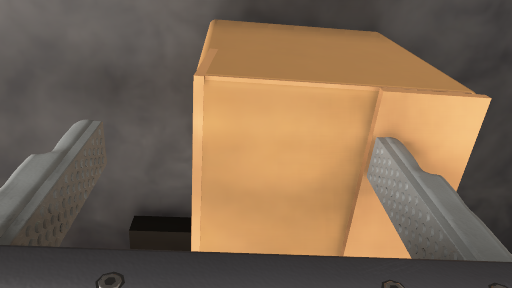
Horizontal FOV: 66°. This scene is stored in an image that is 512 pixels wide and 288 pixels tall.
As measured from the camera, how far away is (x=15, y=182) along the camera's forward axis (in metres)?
0.113

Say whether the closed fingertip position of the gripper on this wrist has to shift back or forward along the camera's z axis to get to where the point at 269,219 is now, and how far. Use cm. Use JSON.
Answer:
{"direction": "forward", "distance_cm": 2.2}

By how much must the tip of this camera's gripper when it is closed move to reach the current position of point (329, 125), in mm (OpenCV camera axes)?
(37, -10, 1)

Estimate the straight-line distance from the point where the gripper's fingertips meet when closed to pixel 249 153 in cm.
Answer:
0.7

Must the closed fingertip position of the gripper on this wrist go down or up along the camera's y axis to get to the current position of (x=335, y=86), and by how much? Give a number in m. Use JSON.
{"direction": "up", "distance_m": 0.026}

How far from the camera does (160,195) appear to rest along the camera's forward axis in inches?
13.05

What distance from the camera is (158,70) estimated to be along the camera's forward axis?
0.927 feet

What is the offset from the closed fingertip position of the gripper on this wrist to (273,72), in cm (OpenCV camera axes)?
(1.3, -3.3, 0.1)

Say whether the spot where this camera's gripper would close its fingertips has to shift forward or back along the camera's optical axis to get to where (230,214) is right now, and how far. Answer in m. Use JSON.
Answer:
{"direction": "forward", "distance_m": 0.020}

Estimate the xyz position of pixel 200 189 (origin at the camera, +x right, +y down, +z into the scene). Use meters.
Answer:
(-0.025, 0.020, 0.176)

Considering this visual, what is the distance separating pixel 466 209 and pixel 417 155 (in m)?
0.052

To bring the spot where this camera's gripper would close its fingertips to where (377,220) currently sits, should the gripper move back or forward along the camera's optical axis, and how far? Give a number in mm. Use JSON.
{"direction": "forward", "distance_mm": 20}

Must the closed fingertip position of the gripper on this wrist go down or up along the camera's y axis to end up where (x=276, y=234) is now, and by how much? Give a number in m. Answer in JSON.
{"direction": "down", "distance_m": 0.041}

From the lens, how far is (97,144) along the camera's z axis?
149mm

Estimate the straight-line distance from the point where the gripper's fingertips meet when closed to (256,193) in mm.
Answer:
26

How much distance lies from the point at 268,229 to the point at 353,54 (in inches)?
3.97

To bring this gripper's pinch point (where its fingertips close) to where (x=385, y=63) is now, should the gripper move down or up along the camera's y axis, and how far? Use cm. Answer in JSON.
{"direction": "up", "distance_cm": 4.3}

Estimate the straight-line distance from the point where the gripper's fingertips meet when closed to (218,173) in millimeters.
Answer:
18

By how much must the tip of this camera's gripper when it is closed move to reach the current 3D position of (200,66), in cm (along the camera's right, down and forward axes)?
(-1.7, -3.5, 0.0)

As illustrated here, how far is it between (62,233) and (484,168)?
334mm
